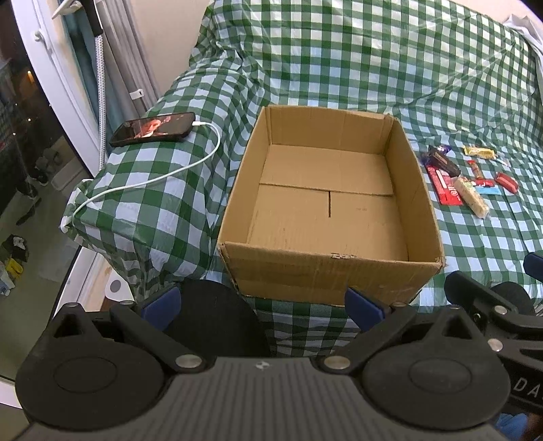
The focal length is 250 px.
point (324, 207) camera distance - 44 cm.
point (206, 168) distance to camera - 42 cm.
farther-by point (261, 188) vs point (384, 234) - 8 cm.
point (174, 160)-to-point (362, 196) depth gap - 7 cm.
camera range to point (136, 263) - 34 cm.
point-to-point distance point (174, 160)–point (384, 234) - 36 cm.
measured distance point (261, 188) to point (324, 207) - 12 cm.
